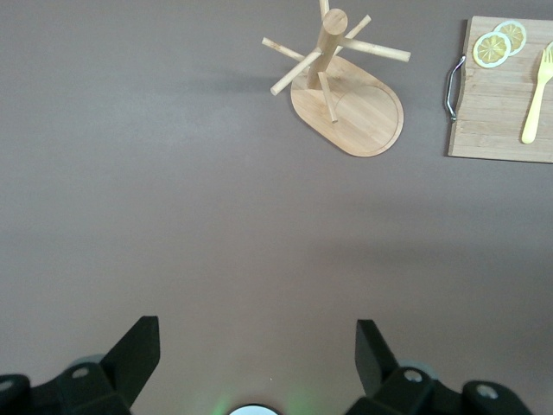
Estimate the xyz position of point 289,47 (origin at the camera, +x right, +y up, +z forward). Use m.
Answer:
(0.018, 0.294, 0.598)

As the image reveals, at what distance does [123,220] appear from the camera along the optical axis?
2.156 ft

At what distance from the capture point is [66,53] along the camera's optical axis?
606 millimetres

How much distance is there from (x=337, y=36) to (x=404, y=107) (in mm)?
322

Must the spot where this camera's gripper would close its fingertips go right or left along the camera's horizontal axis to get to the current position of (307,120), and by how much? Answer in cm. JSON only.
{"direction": "right", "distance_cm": 6.2}

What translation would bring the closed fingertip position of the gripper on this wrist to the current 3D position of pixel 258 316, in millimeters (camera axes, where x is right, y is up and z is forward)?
(-32, -155, 523)

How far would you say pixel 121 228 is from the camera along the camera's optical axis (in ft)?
2.165

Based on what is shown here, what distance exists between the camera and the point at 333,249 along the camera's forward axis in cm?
66.0

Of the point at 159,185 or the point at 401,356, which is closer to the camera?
the point at 159,185

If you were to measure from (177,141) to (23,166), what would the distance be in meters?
0.306

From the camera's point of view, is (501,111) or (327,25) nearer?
(327,25)

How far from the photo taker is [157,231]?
2.164ft

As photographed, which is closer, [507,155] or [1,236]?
[507,155]

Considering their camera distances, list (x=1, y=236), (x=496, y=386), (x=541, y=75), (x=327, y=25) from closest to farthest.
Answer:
1. (x=496, y=386)
2. (x=327, y=25)
3. (x=541, y=75)
4. (x=1, y=236)

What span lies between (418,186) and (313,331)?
35.9 centimetres

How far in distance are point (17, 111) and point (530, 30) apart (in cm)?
93.1

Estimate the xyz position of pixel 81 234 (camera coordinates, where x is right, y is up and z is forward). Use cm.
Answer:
(-39.4, -4.7, 66.3)

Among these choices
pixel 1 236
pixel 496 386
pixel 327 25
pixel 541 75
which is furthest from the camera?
pixel 1 236

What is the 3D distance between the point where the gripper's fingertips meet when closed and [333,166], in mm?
504

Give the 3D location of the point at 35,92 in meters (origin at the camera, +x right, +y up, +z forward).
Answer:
(-0.453, 0.220, 0.619)

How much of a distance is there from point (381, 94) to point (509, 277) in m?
0.445

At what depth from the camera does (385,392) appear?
3.77 inches

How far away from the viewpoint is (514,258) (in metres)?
0.657

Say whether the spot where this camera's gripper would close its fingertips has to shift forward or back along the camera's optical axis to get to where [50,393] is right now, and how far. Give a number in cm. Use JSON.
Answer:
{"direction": "back", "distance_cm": 6.3}

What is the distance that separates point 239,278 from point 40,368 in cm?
48.3

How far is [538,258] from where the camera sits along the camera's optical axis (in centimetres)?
65.7

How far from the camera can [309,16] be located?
23.18 inches
